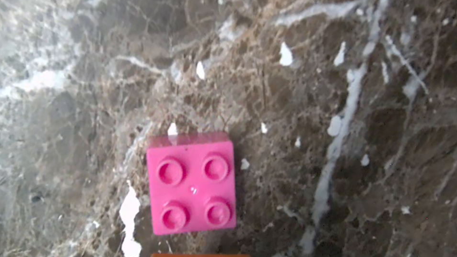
[INFO] the pink brick_width: 3.3 centimeters
[INFO] camera-to-pink brick distance: 12.5 centimeters
